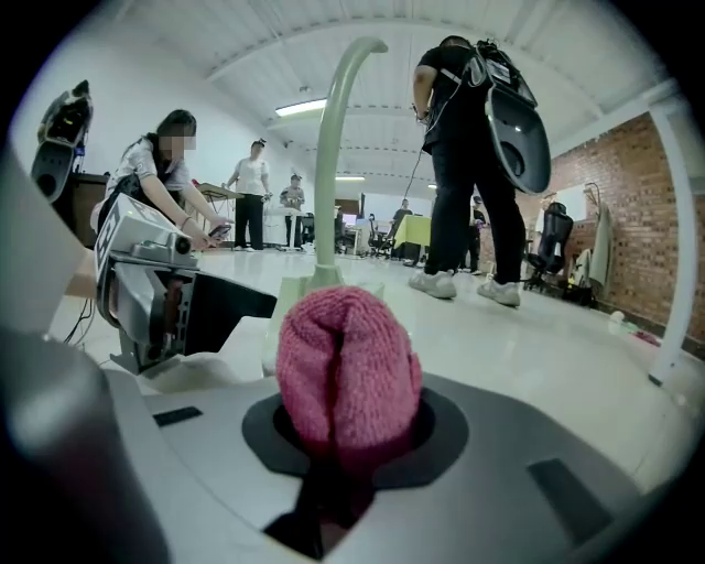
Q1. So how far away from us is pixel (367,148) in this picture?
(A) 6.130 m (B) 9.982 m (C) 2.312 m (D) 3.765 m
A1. D

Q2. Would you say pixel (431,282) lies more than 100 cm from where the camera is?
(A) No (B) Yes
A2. A

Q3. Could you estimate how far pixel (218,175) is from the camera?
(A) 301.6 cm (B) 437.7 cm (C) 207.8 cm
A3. C

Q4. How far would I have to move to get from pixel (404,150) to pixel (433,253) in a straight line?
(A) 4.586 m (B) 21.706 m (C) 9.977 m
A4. A

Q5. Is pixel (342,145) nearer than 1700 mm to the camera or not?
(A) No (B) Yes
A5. A

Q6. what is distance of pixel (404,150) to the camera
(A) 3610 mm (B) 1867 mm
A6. A

